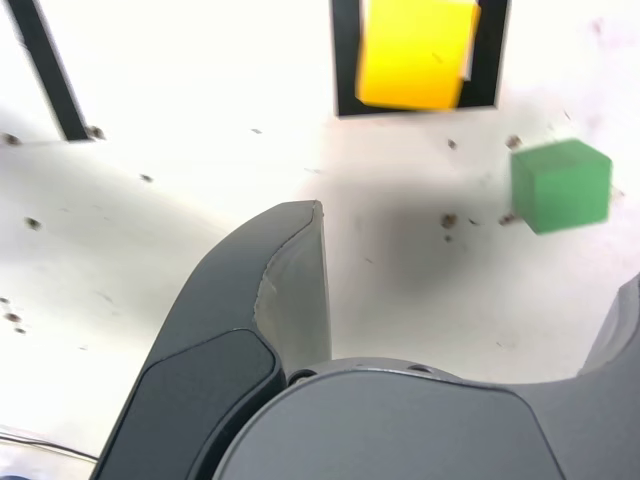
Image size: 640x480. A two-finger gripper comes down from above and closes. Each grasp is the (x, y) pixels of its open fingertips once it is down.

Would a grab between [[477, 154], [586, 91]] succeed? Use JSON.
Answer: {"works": false, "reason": "slips"}

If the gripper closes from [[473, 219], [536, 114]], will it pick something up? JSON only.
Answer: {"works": false, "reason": "slips"}

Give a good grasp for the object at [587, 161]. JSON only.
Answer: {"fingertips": [[525, 229], [579, 122]]}

